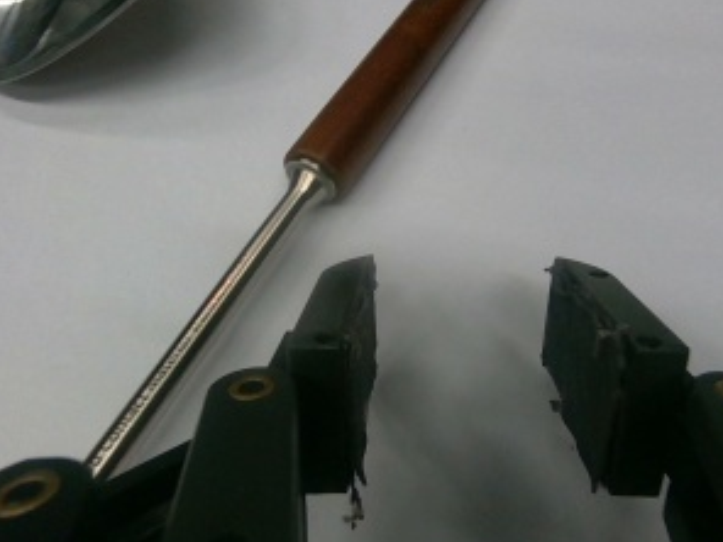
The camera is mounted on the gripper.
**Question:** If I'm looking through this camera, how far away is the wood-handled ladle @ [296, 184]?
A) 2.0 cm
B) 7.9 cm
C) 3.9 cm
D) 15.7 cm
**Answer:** D

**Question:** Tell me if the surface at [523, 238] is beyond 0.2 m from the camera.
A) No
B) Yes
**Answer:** A

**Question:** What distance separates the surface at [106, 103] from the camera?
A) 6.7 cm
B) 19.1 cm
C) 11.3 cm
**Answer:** B

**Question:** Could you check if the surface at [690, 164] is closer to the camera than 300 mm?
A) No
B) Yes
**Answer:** B

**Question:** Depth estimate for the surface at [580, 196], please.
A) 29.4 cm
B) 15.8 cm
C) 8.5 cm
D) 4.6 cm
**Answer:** B

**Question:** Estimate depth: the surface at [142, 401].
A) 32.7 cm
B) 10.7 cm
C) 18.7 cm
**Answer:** B

